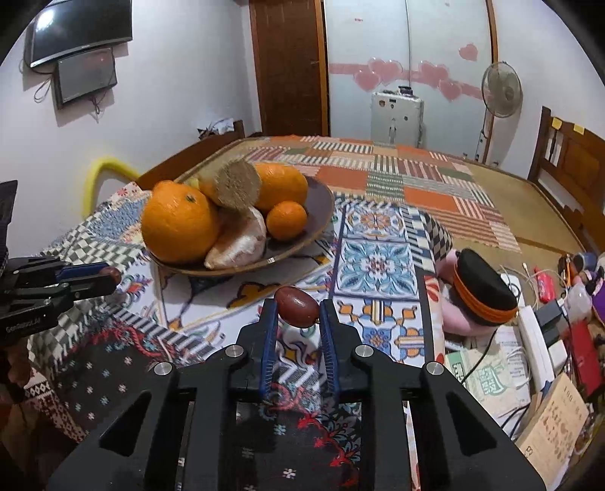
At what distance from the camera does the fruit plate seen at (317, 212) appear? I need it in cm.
21.4 centimeters.

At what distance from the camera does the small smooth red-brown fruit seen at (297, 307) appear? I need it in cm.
11.8 centimeters.

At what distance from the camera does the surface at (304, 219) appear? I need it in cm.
18.3 centimeters.

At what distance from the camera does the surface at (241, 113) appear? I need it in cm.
230.4 centimeters.

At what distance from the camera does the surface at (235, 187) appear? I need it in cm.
15.0 centimeters.

